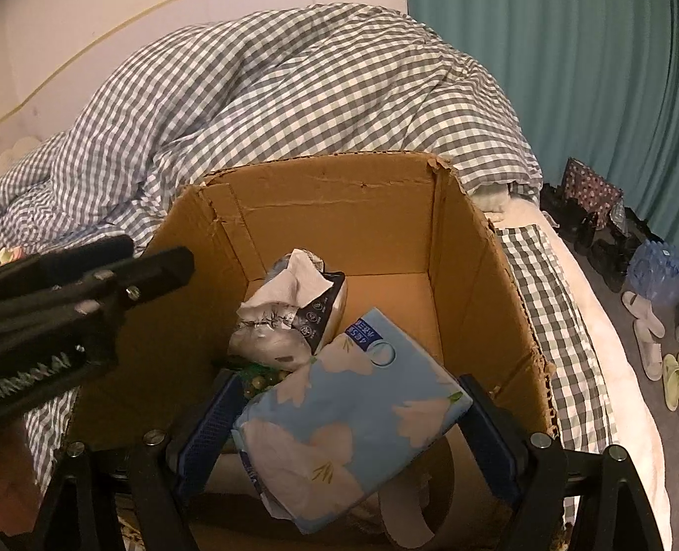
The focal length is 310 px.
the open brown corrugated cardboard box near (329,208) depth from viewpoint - 0.27 m
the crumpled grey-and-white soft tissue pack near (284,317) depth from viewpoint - 0.24 m
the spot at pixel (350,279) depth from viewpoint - 0.33 m
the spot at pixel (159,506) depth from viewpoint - 0.04 m
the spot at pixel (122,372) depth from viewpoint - 0.15 m
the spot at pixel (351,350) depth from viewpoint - 0.10 m
